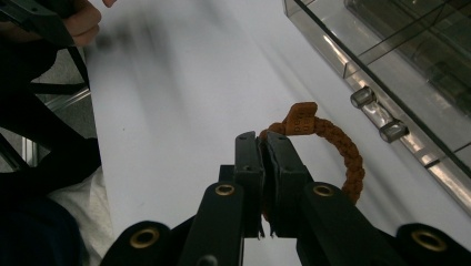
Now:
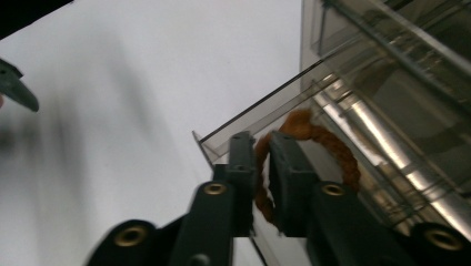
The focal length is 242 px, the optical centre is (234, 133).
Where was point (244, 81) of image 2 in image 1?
out of view
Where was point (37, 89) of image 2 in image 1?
[124, 5]
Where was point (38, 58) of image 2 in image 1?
out of view
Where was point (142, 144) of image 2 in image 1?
[217, 32]
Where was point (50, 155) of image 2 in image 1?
[142, 47]
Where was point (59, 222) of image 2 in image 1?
[155, 87]
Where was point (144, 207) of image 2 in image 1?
[222, 71]
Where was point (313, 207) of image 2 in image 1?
on the gripper
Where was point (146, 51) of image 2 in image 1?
out of view
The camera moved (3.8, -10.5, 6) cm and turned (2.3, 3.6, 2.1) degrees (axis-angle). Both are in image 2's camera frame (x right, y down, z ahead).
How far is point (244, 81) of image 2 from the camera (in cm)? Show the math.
Same point in image 1: out of view, so can't triangulate
Estimated depth ≈ 19.9 cm
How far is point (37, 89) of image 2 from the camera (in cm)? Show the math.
Same point in image 1: (124, 5)
Lens distortion: small
With the camera's turn undone = (124, 5) rotated by (-2.3, -3.6, -2.1) degrees = (103, 18)
Parallax in y = 18 - 89 = -71 px
Pixels from centre = 18 - 133 = -115 px
Depth = (focal length × move down - pixels from centre × move ahead) / parallax = (242 × (-10.5) - (-115) × 6) / (-71) = (-2541 - (-690)) / (-71) = -1851 / (-71) = 26.1 cm
